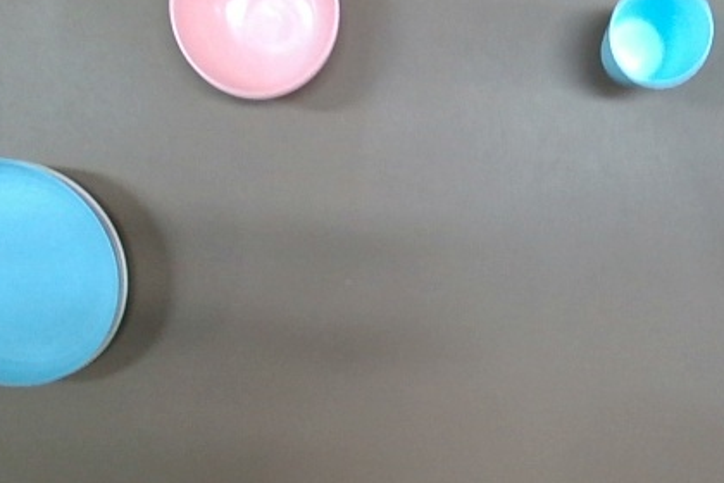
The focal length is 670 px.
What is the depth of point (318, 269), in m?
0.61
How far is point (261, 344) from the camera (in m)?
0.62
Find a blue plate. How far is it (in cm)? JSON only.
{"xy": [6, 254], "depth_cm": 59.6}
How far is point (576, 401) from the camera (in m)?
0.62
